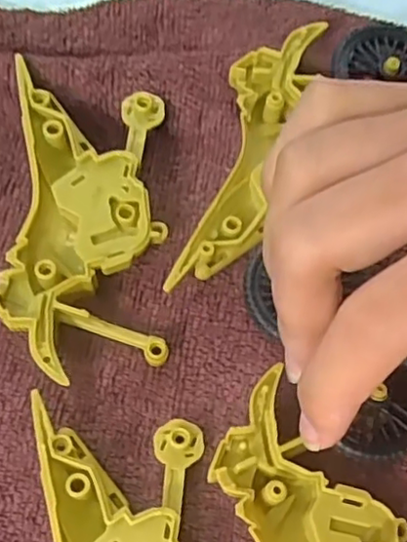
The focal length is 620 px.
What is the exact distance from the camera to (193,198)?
221mm

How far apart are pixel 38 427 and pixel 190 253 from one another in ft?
0.229

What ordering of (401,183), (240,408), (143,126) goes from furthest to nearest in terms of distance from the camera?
(143,126), (240,408), (401,183)

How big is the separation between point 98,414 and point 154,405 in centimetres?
1.7

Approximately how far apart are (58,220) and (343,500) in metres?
0.122

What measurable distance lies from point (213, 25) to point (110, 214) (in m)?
0.090

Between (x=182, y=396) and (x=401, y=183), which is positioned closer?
(x=401, y=183)

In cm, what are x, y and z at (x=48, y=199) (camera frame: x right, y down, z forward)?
(-4.9, -2.1, 20.5)

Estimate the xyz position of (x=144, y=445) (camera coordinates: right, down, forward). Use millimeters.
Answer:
(-17, 51, 176)

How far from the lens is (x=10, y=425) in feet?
0.582

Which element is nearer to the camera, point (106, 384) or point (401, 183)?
point (401, 183)

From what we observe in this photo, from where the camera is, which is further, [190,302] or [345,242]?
[190,302]

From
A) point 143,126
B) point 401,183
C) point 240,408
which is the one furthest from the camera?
point 143,126

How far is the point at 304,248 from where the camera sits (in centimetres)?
14.0

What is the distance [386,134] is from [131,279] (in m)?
0.090

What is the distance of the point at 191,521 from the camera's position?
0.165 m

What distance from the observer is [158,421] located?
18.0 cm

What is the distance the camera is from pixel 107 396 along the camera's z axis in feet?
0.604

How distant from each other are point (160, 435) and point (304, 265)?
68 mm

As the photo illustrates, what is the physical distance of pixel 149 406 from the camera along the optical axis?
7.18 inches

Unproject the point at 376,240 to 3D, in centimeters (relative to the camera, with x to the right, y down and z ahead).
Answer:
(3.8, -0.6, 14.0)

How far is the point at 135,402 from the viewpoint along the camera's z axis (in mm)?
183

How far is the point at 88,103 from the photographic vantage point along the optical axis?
22.8 centimetres
